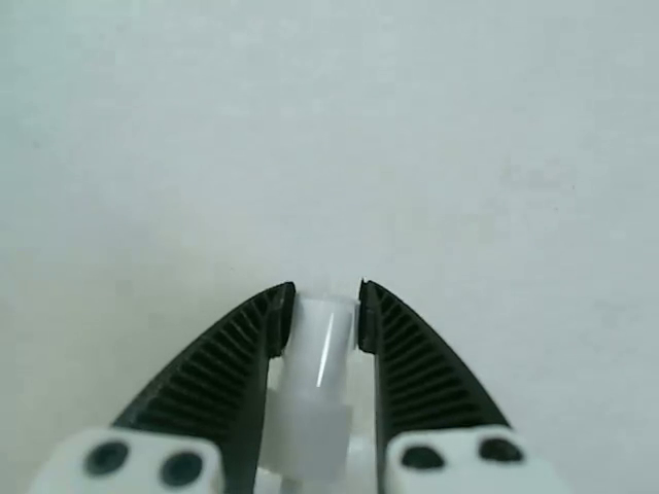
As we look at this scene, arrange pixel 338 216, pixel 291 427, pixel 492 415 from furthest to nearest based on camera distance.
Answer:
pixel 338 216
pixel 291 427
pixel 492 415

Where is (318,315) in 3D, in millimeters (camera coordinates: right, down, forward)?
(-6, 20, 135)

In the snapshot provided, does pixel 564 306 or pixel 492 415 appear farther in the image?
pixel 564 306

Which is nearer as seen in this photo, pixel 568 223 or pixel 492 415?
pixel 492 415

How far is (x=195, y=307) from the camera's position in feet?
0.633

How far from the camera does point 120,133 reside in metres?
0.214

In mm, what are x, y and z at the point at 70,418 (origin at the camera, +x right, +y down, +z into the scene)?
(-112, 71, 194)

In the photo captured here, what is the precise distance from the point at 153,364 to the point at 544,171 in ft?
0.566

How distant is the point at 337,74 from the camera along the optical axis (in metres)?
0.195

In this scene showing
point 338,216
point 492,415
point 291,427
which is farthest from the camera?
point 338,216

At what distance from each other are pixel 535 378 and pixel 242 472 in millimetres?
115

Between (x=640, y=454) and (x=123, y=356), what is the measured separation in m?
0.198

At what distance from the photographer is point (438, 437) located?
0.263ft

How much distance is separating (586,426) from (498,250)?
66 mm

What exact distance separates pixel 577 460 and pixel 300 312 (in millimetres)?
109

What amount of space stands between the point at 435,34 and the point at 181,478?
181 mm

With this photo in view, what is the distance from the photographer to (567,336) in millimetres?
163

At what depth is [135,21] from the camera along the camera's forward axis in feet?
0.725

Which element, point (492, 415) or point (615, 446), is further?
point (615, 446)

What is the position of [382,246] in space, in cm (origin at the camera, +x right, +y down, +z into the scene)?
(1.7, 0.0, 18.0)

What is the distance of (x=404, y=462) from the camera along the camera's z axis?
7.6 centimetres

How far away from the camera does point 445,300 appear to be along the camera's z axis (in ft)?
0.565

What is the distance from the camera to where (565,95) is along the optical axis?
0.578ft
